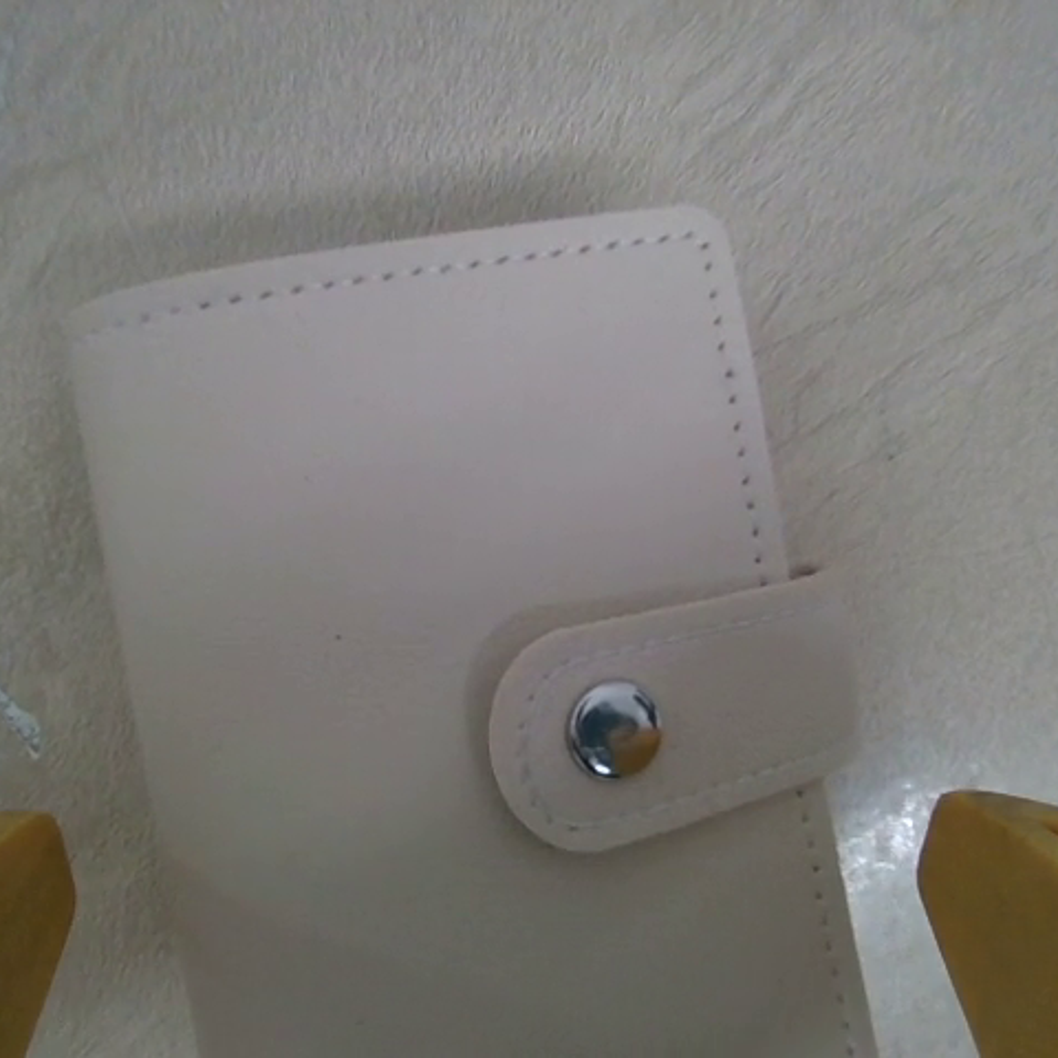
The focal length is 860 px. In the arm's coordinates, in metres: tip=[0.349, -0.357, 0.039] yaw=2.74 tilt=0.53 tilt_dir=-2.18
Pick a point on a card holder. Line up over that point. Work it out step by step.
Card holder: pixel (380, 574)
Spot straight below the gripper: (485, 837)
Error right in the image ≈ -0.012 m
Error up in the image ≈ 0.029 m
Image right, in the arm's axes = (cos(yaw), sin(yaw)) = (cos(2.74), sin(2.74)) = (-0.920, 0.391)
Image up, in the arm's axes = (-sin(yaw), cos(yaw)) = (-0.391, -0.920)
Move = error right · image right + error up · image up = -0.012 · (-0.920, 0.391) + 0.029 · (-0.391, -0.920) = (0.000, -0.031) m
Target = tip + move = (0.349, -0.357) + (0.000, -0.031) = (0.349, -0.388) m
Distance to move = √(0.000² + (-0.031)²) = 0.031 m
Already lined up (within 0.02 m)? 0.031 ≥ 0.02, so no
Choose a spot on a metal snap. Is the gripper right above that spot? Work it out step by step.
Metal snap: pixel (613, 730)
Spot straight below the gripper: (485, 837)
Error right in the image ≈ 0.011 m
Error up in the image ≈ 0.013 m
Image right, in the arm's axes = (cos(yaw), sin(yaw)) = (cos(2.74), sin(2.74)) = (-0.920, 0.391)
Image up, in the arm's axes = (-sin(yaw), cos(yaw)) = (-0.391, -0.920)
Move = error right · image right + error up · image up = 0.011 · (-0.920, 0.391) + 0.013 · (-0.391, -0.920) = (-0.015, -0.008) m
Target = tip + move = (0.349, -0.357) + (-0.015, -0.008) = (0.334, -0.365) m
Distance to move = √((-0.015)² + (-0.008)²) = 0.017 m
Lined up (within 0.02 m)? 0.017 < 0.02, so yes
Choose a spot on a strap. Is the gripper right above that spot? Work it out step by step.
Strap: pixel (708, 706)
Spot straight below the gripper: (485, 837)
Error right in the image ≈ 0.022 m
Error up in the image ≈ 0.016 m
Image right, in the arm's axes = (cos(yaw), sin(yaw)) = (cos(2.74), sin(2.74)) = (-0.920, 0.391)
Image up, in the arm's axes = (-sin(yaw), cos(yaw)) = (-0.391, -0.920)
Move = error right · image right + error up · image up = 0.022 · (-0.920, 0.391) + 0.016 · (-0.391, -0.920) = (-0.026, -0.006) m
Target = tip + move = (0.349, -0.357) + (-0.026, -0.006) = (0.323, -0.363) m
Distance to move = √((-0.026)² + (-0.006)²) = 0.027 m
Lined up (within 0.02 m)? 0.027 ≥ 0.02, so no
